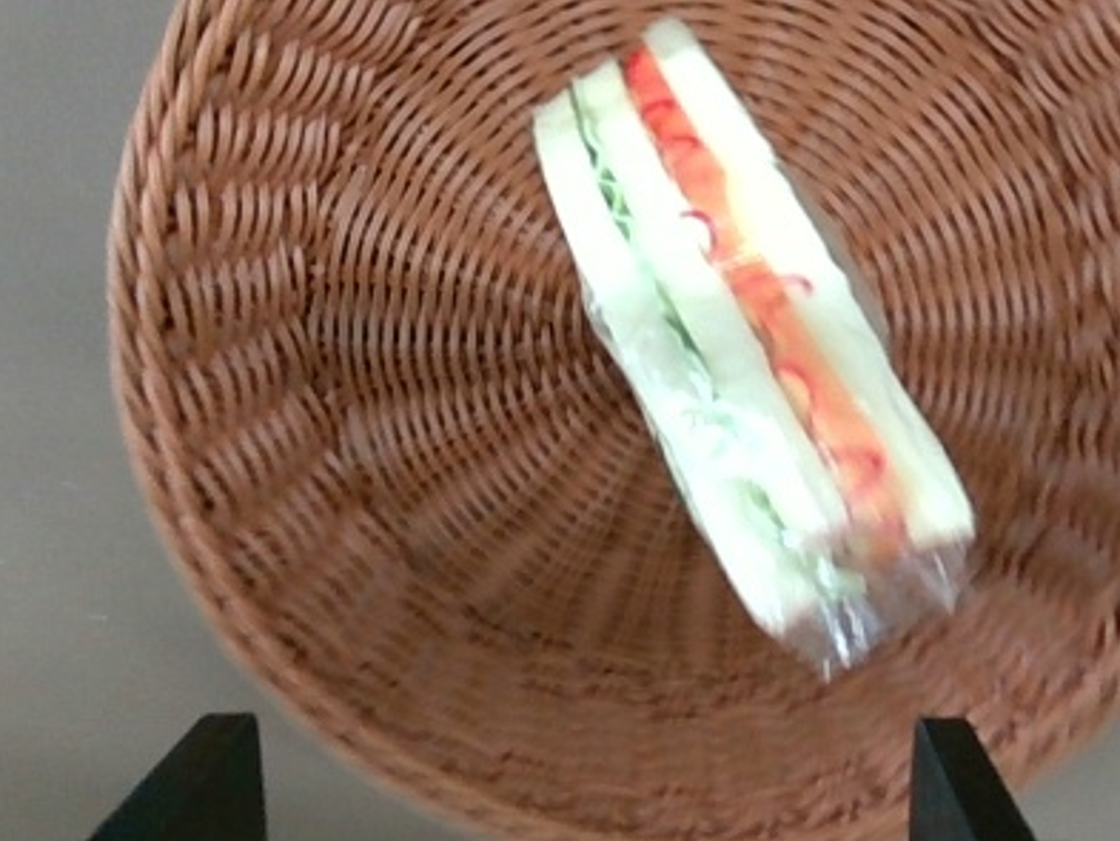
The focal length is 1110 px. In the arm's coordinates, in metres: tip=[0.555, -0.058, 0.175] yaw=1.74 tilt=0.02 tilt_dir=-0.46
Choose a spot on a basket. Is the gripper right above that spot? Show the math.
Basket: at (332, 508)
Going straight down, the gripper lands at: (638, 460)
Offset right in the image ≈ -0.088 m
Offset up in the image ≈ -0.012 m
Image right, in the arm's axes = (cos(yaw), sin(yaw)) = (cos(1.74), sin(1.74)) = (-0.168, 0.986)
Image up, in the arm's axes = (-sin(yaw), cos(yaw)) = (-0.986, -0.168)
Move = offset right × image right + offset up × image up = -0.088 × (-0.168, 0.986) + (-0.012) × (-0.986, -0.168) = (0.027, -0.085) m
Goal = tip + move = (0.555, -0.058) + (0.027, -0.085) = (0.582, -0.143) m
Distance to move = √(0.027² + (-0.085)²) = 0.089 m
Lined up (within 0.02 m)? 0.089 ≥ 0.02, so no
